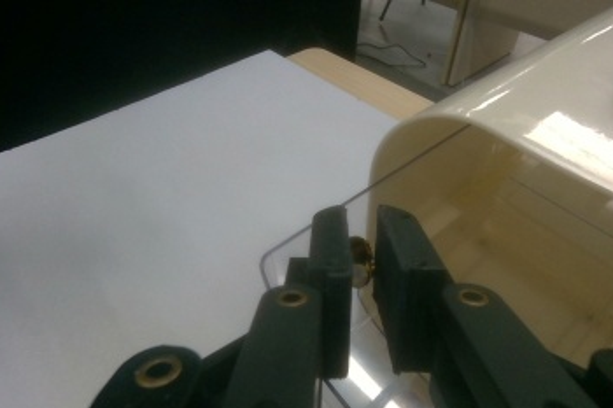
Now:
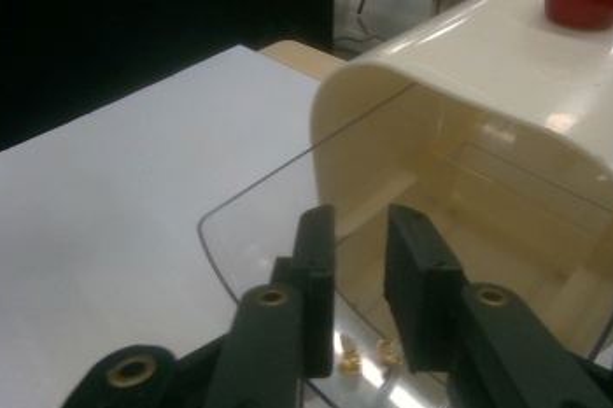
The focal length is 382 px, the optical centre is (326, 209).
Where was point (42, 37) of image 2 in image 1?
[74, 29]
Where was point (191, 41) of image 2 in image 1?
[218, 40]
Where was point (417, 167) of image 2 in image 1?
[461, 201]
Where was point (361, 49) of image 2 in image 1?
[381, 57]
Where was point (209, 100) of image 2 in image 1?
[237, 105]
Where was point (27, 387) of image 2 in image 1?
[47, 391]
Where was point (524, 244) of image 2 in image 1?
[556, 282]
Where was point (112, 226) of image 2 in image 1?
[137, 229]
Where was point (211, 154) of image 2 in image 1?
[238, 162]
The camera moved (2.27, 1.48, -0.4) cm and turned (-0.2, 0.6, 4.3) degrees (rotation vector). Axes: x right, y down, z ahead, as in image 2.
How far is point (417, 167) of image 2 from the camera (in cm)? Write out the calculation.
In image 1: (461, 201)
Lens distortion: small
Without the rotation = (461, 201) rotated by (0.2, -0.6, -4.3) degrees = (456, 190)
Disparity in x = 456 - 417 = 39 px
Pixels from centre = 456 - 326 = 130 px
Depth = (focal length * move right - pixels from centre * move ahead) / disparity = (382 * 2.27 - 130 * (-0.4)) / 39 = (867.14 - (-52)) / 39 = 919.14 / 39 = 23.6 cm
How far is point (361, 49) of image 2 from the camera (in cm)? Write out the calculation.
In image 1: (381, 57)
Lens distortion: small
Without the rotation = (381, 57) rotated by (0.2, -0.6, -4.3) degrees = (365, 52)
Disparity in x = 365 - 361 = 4 px, too small to triangulate
Depth by eye: about 209.7 cm
